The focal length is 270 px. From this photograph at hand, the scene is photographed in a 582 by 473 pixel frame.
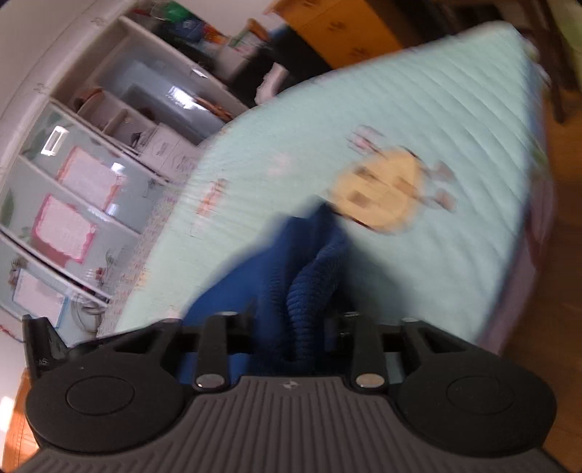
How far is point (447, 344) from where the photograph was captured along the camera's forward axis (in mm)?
68

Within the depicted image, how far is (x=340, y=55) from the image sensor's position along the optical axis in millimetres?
975

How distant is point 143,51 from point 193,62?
0.958m

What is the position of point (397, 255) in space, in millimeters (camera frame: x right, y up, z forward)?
(75, -13, 183)

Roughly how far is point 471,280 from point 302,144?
0.358 m

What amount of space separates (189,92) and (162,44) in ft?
3.173

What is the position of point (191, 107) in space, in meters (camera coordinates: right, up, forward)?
(-1.258, 1.621, 2.933)

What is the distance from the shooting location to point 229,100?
2.453 metres

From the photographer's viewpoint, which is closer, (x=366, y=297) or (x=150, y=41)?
(x=366, y=297)

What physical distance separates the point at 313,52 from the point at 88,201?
2210 mm

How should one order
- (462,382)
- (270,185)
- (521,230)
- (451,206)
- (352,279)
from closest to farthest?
(462,382)
(521,230)
(451,206)
(352,279)
(270,185)

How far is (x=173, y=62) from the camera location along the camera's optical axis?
84.90 inches

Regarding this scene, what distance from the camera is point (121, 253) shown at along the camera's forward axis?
85.20 inches

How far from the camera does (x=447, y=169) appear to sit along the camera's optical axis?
178 mm

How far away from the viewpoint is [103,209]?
6.664 ft

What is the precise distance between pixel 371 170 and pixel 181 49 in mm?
2799

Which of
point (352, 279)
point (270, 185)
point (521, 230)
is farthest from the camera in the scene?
point (270, 185)

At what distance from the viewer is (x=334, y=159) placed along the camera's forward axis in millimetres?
324

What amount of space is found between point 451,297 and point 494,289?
28mm

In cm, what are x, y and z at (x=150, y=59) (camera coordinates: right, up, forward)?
(-165.4, 206.6, 233.3)

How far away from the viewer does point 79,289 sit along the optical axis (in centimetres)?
197.8

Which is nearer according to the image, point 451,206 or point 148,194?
point 451,206

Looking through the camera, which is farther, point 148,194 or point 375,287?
point 148,194
